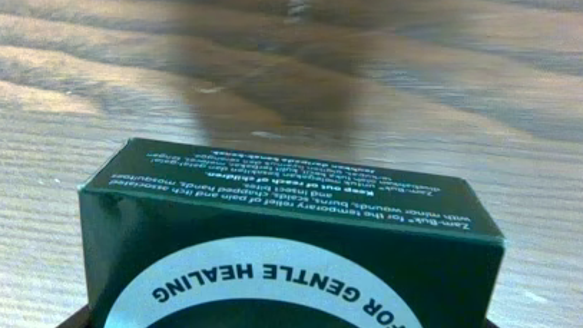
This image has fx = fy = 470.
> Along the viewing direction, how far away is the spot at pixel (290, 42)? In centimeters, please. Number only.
14.1
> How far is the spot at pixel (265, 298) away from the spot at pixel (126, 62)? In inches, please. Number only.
4.1
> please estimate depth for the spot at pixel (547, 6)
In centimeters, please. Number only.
13.5
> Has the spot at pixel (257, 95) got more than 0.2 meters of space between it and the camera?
no
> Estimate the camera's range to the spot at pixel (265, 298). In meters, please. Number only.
0.070
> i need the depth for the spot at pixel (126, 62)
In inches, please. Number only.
5.7
